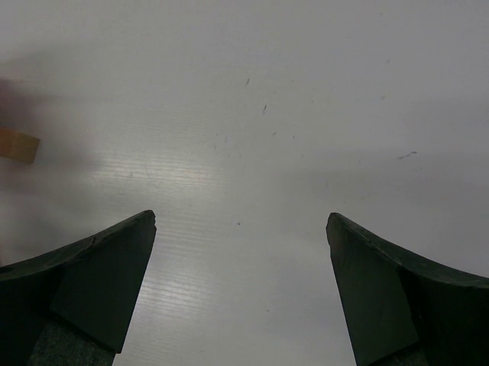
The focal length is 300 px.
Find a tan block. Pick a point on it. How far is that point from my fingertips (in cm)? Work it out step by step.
Where the fingertips would meet: pixel (239, 218), depth ≈ 14.9 cm
Tan block: pixel (17, 146), depth ≈ 31.1 cm
Forward = object depth − fingertip depth = 31.1 − 14.9 = 16.2 cm
Right of the fingertips ≈ -24.0 cm
Down from the fingertips ≈ -5.6 cm
Total distance = √(forward² + right² + down²) = √(16.2² + (-24.0)² + (-5.6)²) = 29.5 cm
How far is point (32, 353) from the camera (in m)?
0.071
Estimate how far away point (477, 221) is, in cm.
27.8
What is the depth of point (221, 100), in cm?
32.3
